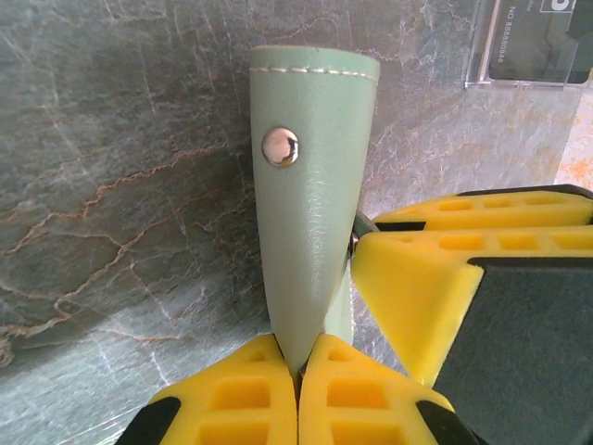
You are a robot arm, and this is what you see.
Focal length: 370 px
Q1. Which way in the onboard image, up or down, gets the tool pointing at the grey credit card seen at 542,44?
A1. Move the hand up.

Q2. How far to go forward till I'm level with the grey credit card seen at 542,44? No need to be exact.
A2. Looks like 6 inches.

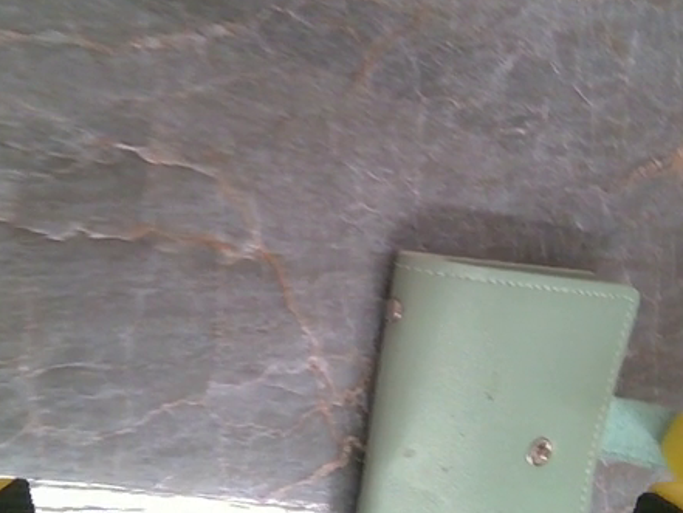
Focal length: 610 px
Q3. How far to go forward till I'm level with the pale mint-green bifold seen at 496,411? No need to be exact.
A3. Looks like 3 inches.

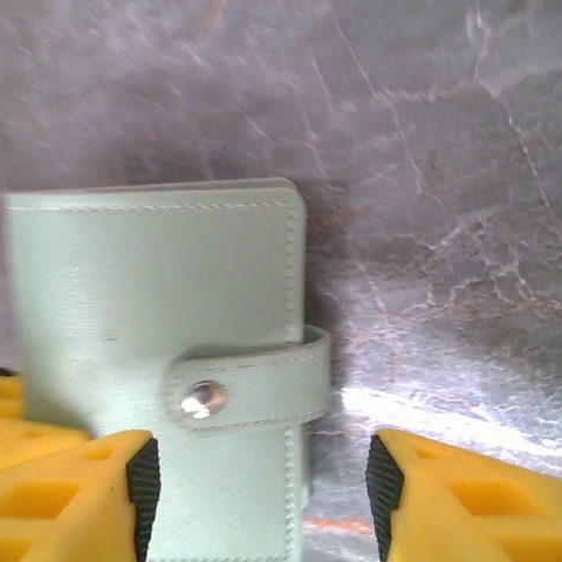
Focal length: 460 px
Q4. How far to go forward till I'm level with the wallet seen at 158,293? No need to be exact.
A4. Looks like 1 inch.

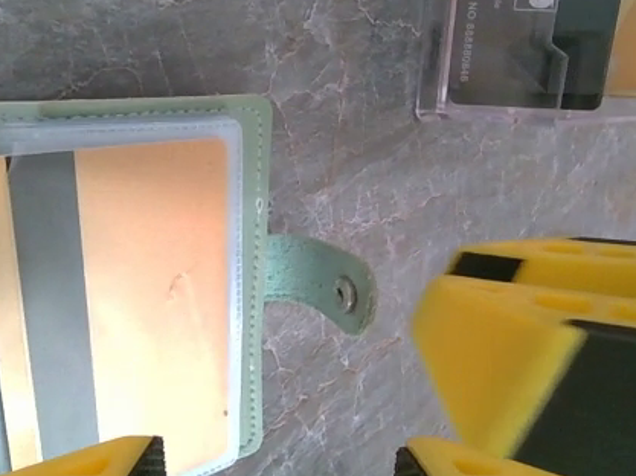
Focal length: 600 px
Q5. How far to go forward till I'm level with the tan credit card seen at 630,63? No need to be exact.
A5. Looks like 7 inches.

